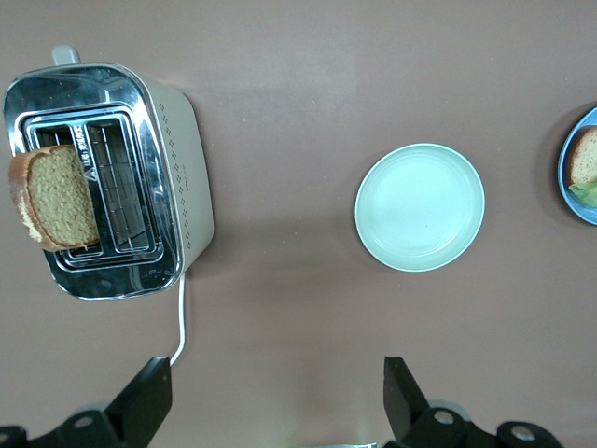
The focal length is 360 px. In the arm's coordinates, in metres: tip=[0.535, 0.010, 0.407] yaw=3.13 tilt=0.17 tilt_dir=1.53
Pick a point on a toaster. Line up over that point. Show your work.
Toaster: at (182, 176)
Where the gripper would land: (295, 199)
Offset right in the picture ~ -0.128 m
Offset up in the picture ~ 0.055 m
Picture right, in the arm's axes = (cos(yaw), sin(yaw)) = (cos(3.13), sin(3.13)) = (-1.000, 0.012)
Picture up, in the arm's axes = (-sin(yaw), cos(yaw)) = (-0.012, -1.000)
Move = offset right * picture right + offset up * picture up = -0.128 * (-1.000, 0.012) + 0.055 * (-0.012, -1.000) = (0.127, -0.057) m
New position = tip + move = (0.535, 0.010) + (0.127, -0.057) = (0.662, -0.047) m
Length of the move = sqrt(0.127**2 + (-0.057)**2) = 0.139 m
Lined up to begin with (within 0.02 m)? 0.139 >= 0.02, so no
